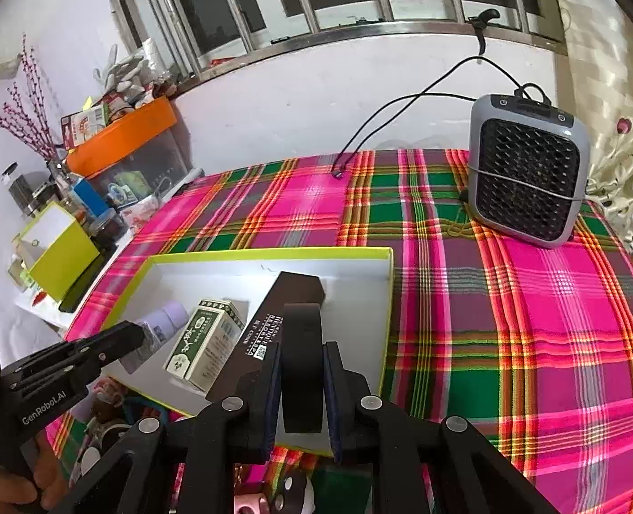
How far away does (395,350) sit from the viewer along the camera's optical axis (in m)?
0.181

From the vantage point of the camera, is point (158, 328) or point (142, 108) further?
point (142, 108)

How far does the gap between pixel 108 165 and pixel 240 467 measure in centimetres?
58.2

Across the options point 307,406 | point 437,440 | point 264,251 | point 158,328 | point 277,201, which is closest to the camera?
point 437,440

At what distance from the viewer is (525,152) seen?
0.169 m

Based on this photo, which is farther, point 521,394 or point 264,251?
point 264,251

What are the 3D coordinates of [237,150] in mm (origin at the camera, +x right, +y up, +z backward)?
(-185, 257, -606)

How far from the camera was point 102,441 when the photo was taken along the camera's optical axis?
125 millimetres

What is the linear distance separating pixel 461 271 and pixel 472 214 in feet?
0.281

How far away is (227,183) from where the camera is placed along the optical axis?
48.5 centimetres

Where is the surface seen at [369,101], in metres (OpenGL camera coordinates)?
(0.106, 0.305, -0.473)

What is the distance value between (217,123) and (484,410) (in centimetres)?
68.3

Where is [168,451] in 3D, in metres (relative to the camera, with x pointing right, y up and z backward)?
(-0.041, -0.054, -0.055)

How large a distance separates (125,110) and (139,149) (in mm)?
114

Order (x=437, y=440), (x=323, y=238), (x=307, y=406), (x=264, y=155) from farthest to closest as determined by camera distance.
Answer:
(x=264, y=155)
(x=323, y=238)
(x=307, y=406)
(x=437, y=440)

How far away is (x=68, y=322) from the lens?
0.312 metres

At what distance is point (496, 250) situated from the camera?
21.8 centimetres

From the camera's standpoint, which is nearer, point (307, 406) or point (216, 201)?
point (307, 406)

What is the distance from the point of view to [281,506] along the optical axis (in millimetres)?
103

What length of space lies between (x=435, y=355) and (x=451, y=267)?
0.086 metres

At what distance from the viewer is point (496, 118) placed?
17.1 centimetres

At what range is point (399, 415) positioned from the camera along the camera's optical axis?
0.225 feet

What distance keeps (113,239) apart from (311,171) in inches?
16.51
